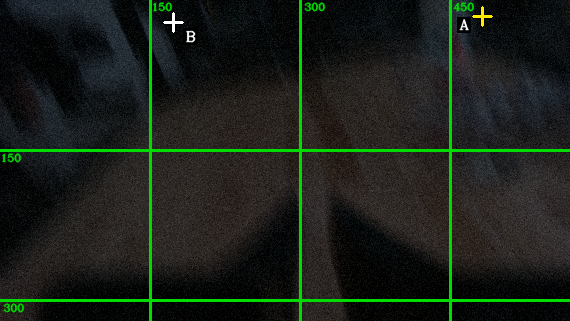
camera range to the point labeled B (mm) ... 654
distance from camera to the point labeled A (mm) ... 628
